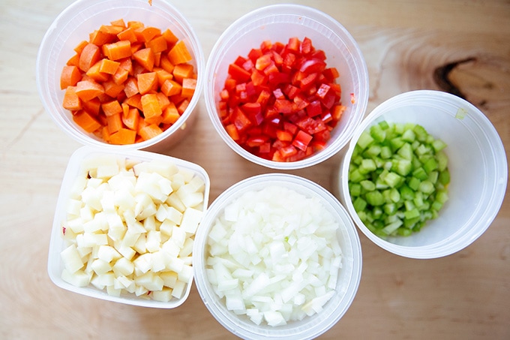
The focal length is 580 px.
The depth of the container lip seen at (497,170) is 39.7cm.
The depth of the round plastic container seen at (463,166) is 42.8cm.
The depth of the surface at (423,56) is 44.4cm.
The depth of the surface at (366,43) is 44.2cm.
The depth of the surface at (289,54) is 41.0cm.
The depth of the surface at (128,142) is 40.3cm.
